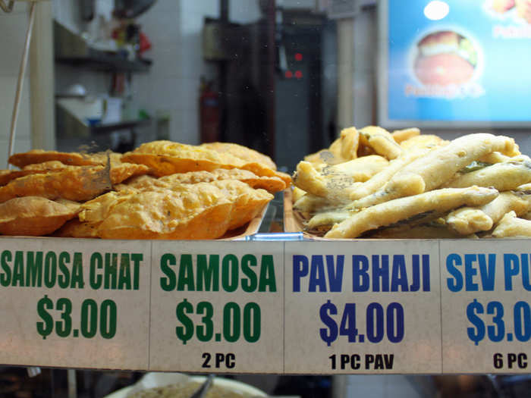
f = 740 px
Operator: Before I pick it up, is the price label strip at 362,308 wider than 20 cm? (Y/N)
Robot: N
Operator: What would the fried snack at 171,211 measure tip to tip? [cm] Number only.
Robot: 16.3
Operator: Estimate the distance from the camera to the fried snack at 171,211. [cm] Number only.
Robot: 58.8
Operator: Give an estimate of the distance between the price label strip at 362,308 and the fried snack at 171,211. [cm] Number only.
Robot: 16.7
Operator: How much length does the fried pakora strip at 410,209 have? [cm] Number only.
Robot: 13.9
